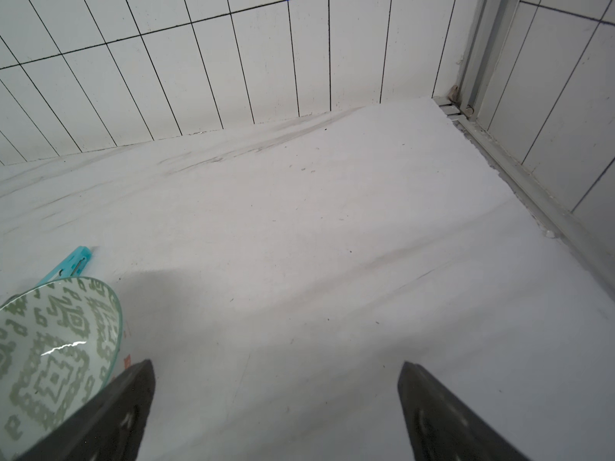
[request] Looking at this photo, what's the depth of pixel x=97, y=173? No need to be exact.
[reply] 374 mm
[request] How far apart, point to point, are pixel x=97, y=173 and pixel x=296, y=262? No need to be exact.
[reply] 376 mm
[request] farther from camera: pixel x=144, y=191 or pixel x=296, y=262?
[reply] pixel x=144, y=191
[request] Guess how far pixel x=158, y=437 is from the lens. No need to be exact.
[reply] 144 mm
